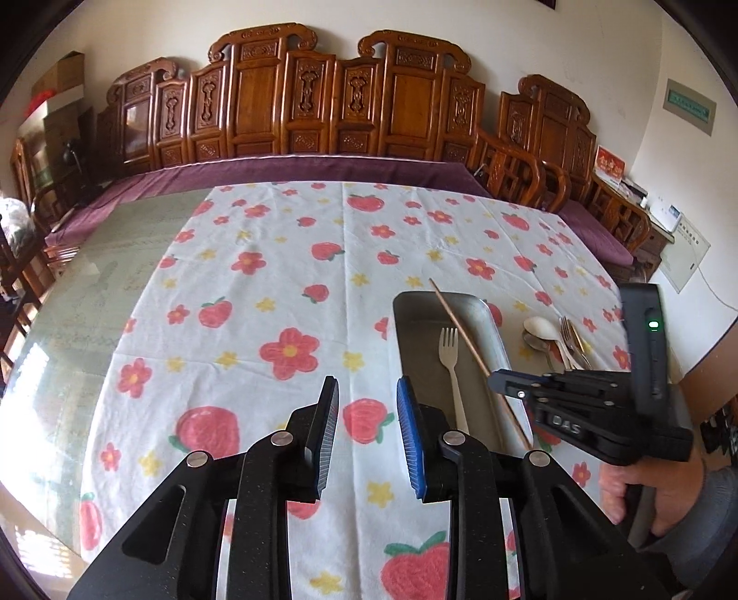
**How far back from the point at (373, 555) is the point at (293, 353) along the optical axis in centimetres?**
13.4

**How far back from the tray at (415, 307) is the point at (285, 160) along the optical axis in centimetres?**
68.0

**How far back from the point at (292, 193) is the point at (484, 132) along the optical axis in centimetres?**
43.4

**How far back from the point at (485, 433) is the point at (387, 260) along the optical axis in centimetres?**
17.3

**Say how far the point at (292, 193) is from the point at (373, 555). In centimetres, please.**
65.0

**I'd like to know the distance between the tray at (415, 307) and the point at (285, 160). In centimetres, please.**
101.2

